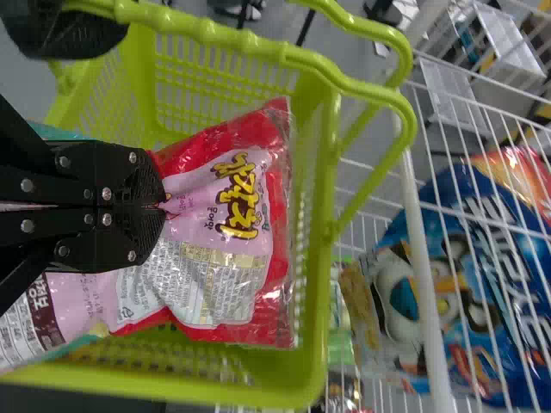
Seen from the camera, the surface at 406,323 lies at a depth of 16 inches.
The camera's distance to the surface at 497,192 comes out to 15 inches.
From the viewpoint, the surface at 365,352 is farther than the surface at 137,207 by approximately 13 inches.
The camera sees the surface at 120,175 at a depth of 5 inches.
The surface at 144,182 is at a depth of 6 inches.
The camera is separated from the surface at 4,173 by 3 inches.
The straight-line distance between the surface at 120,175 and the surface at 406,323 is 15 inches.
